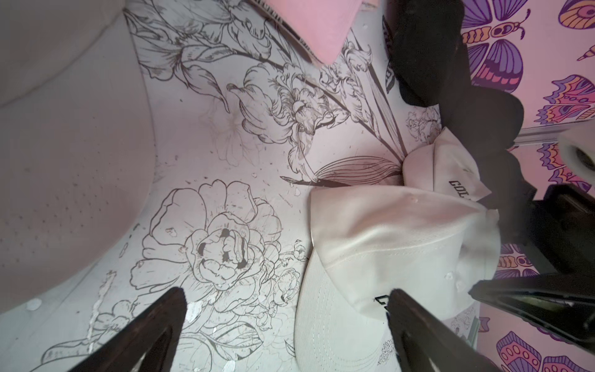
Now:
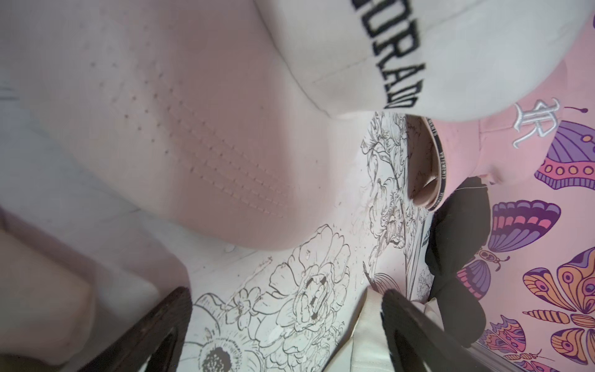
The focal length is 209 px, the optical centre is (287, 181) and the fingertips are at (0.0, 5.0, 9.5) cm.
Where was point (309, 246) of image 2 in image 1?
[165, 224]
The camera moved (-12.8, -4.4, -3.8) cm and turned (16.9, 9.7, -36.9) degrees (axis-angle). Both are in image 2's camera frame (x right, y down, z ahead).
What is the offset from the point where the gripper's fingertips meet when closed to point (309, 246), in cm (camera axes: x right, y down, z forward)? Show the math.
Match in image 1: (165, 224)
Lens distortion: small
Without the rotation = (165, 224) rotated by (-16.9, -9.7, 36.9) degrees = (83, 185)
Parallax in x = 83 - 309 = -226 px
Pixels from centre = 83 - 287 = -204 px
Depth = (focal length * move right - pixels from centre * move ahead) / parallax = (209 * (-12.8) - (-204) * (-3.8)) / (-226) = (-2675.2 - 775.2) / (-226) = -3450.4 / (-226) = 15.3 cm
Right of the camera ≈ 1.6 cm
Down from the camera ≈ 4.4 cm
From the fingertips = (right, down, depth) - fingertips = (1.6, 4.4, 15.3) - (0.0, 5.0, 9.5) = (1.6, -0.6, 5.8) cm
Between the fingers? no
